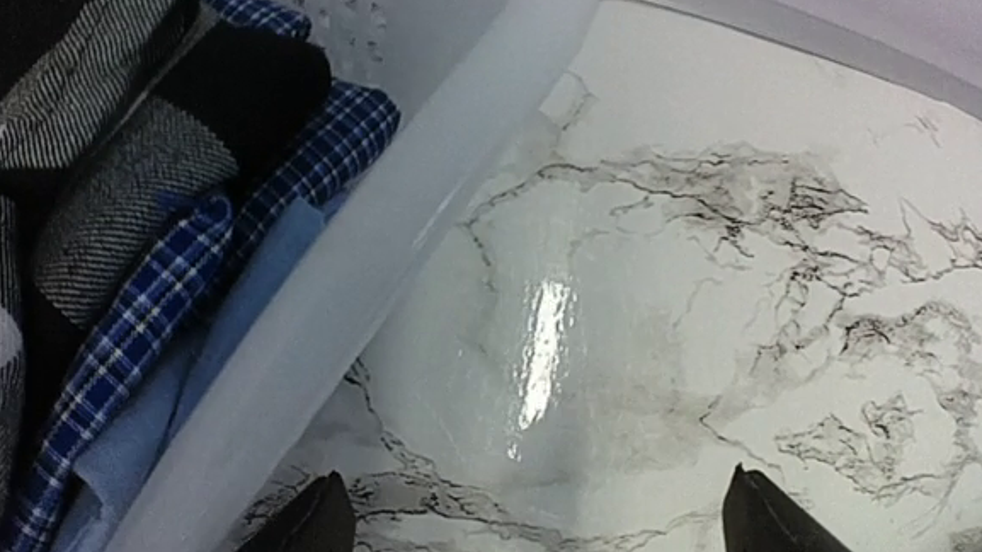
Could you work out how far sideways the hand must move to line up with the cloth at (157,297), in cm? 6 centimetres left
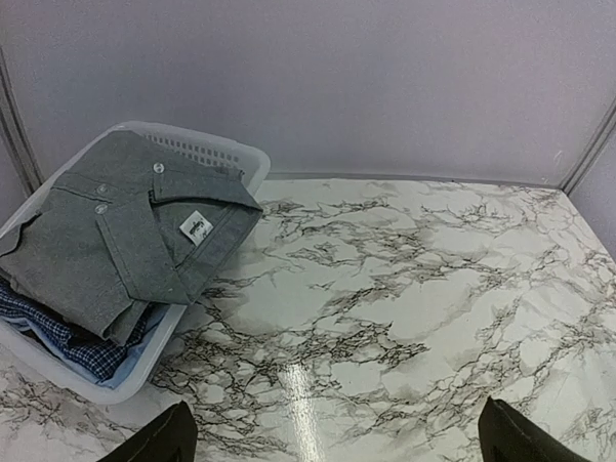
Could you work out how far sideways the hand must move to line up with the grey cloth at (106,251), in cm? 19 centimetres left
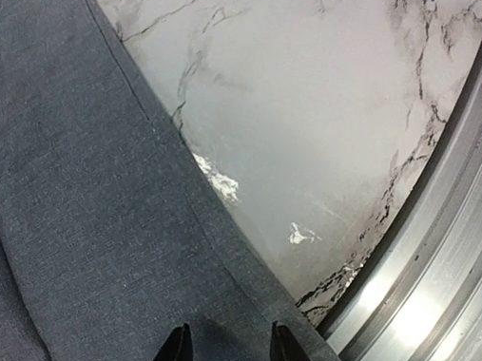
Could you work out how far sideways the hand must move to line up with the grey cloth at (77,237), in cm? 6 centimetres left
